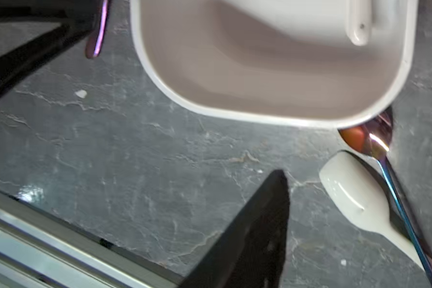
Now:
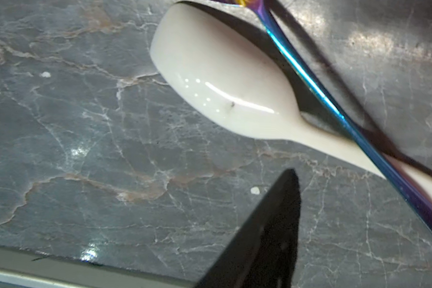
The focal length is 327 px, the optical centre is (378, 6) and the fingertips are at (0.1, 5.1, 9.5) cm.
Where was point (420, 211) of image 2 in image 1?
out of view
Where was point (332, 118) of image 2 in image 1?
[403, 226]
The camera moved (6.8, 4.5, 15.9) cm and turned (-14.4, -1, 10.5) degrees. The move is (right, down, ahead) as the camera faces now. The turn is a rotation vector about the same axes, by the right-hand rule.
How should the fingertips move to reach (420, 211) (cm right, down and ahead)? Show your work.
Same point in image 1: out of view, so can't triangulate
Depth by eye ≈ 15.7 cm
Right of the camera ≈ 2.0 cm
Down from the camera ≈ 9.2 cm
Offset = (right, down, depth) − fingertips = (2.0, 9.2, 15.7) − (0.1, 5.1, 9.5) = (1.9, 4.1, 6.2) cm
Would closing now pinch that exact spot? no
